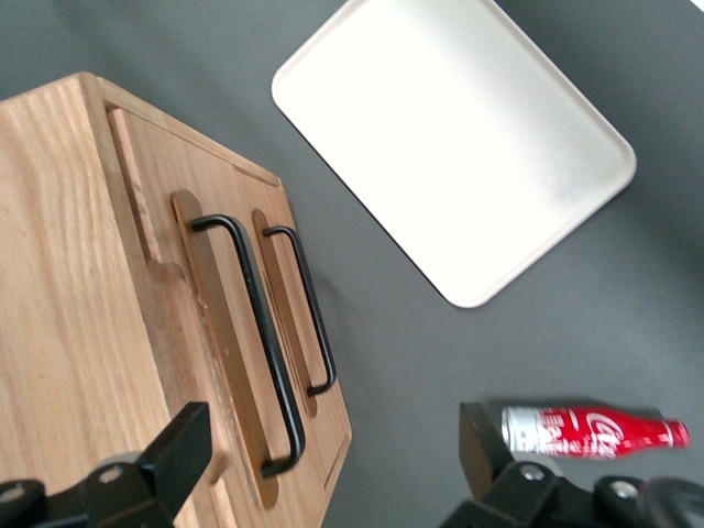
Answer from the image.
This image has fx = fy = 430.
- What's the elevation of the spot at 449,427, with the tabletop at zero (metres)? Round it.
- 0.00 m
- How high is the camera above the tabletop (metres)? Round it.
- 0.53 m
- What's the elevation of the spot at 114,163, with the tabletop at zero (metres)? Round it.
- 0.31 m
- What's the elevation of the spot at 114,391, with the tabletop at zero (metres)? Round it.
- 0.32 m
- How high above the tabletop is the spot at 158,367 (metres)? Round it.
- 0.33 m
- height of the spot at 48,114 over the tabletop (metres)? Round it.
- 0.32 m
